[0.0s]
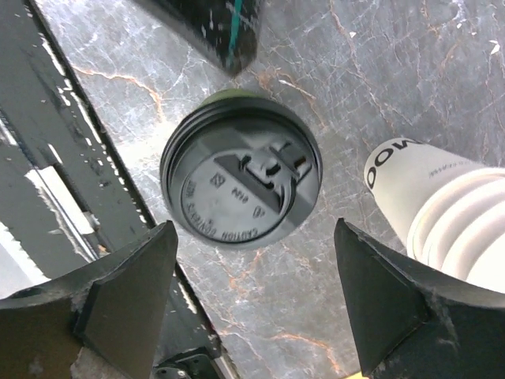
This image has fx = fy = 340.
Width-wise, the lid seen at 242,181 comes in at 8 centimeters.
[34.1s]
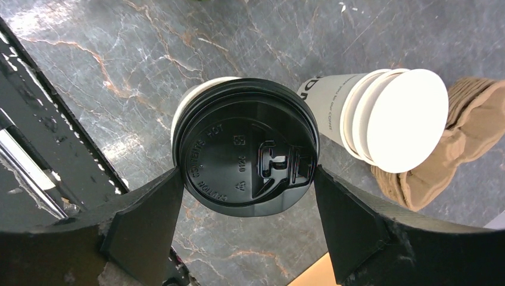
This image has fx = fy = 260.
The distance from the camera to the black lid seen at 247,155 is 15 centimeters.
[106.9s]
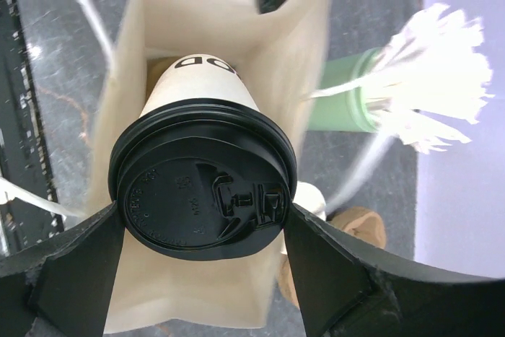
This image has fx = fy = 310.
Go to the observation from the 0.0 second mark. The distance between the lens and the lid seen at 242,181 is 18 centimeters.
